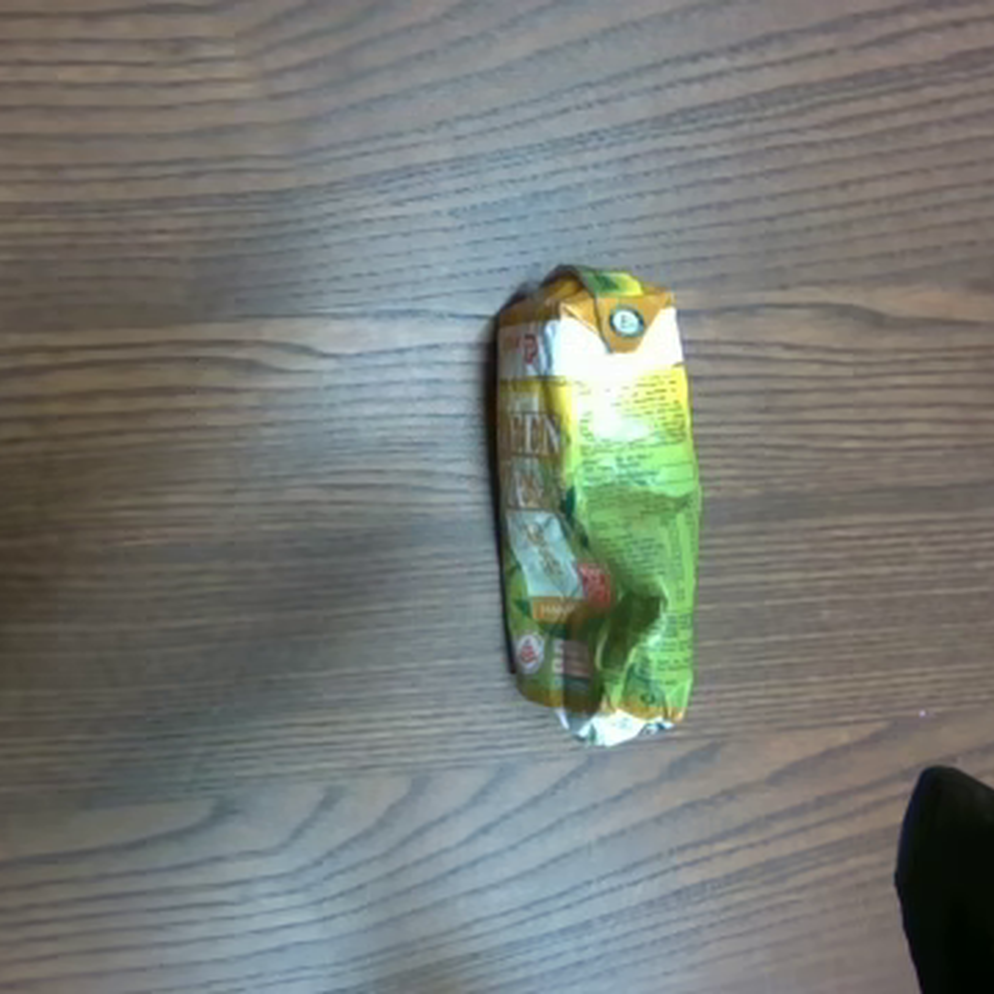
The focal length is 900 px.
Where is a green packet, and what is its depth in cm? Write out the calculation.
Pixel: (597, 473)
Opposite edges: (585, 270), (613, 744)
Apparent size = √((613 - 585)² + (744 - 270)²) = 475 px
Real size ≈ 14.3 cm
Depth = focal length × real size / apparent size = 900 × 14.3 / 475 = 27.1 cm
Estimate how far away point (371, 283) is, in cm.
29.3
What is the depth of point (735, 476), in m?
0.318
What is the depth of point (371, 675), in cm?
31.0
